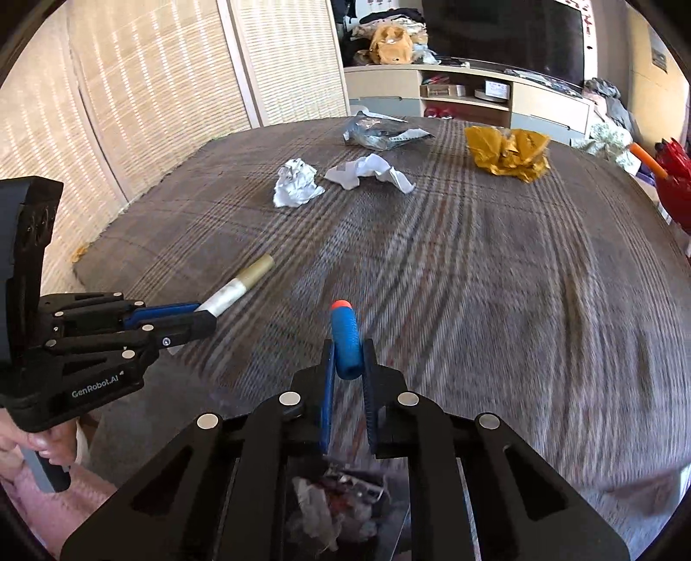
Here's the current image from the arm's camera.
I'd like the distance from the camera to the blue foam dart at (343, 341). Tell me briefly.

About 119 mm from the camera.

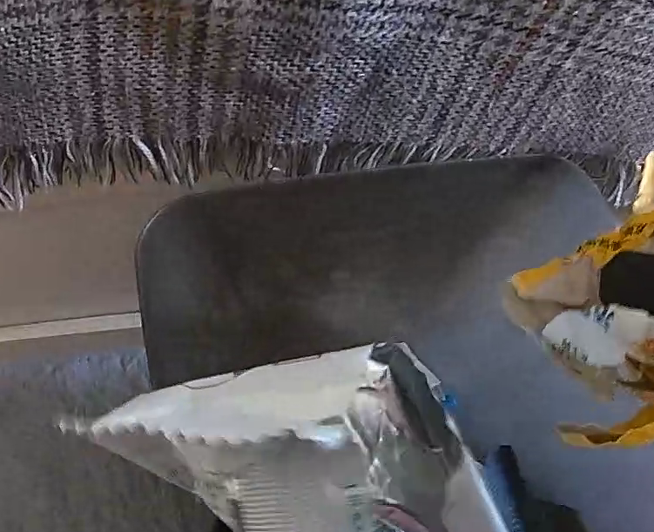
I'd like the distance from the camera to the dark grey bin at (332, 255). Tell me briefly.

About 183 mm from the camera.

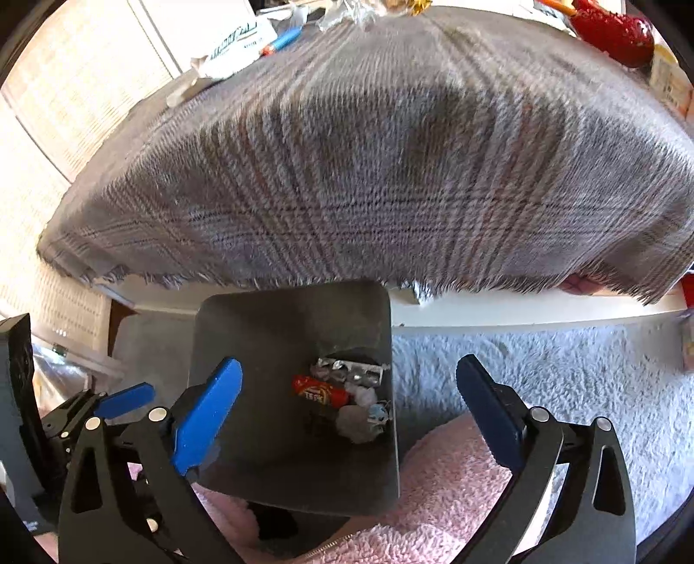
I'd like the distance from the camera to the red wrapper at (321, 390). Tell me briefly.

About 191 mm from the camera.

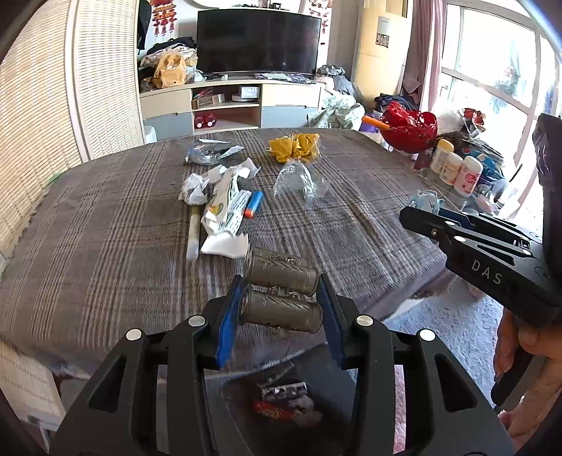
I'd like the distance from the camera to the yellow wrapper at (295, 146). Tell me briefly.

About 383 mm from the camera.

